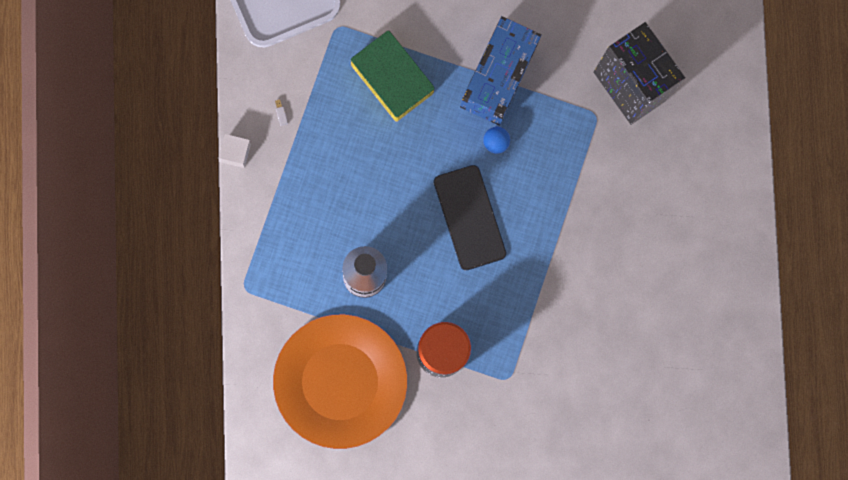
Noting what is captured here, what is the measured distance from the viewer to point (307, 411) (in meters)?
2.58

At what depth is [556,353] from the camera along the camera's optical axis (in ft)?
8.56

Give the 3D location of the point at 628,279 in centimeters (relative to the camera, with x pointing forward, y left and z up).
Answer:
(262.5, -30.3, -5.8)

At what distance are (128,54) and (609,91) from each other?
3.641ft

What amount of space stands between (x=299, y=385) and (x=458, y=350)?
0.25 meters

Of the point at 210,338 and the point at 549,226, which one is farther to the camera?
the point at 210,338

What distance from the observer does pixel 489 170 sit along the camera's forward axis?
103.81 inches

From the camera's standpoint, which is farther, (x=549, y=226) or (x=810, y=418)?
(x=810, y=418)

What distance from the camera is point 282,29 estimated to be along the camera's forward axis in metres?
2.65

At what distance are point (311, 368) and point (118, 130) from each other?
0.95m

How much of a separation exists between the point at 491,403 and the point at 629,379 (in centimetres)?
20.7

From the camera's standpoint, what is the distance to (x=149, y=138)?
3.34 metres

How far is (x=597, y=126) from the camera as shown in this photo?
2.65 meters

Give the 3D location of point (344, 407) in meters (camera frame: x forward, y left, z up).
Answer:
(2.582, 0.116, -0.244)

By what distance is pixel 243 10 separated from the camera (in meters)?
2.65

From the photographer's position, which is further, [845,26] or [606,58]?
[845,26]

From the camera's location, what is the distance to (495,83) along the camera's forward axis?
8.447 ft
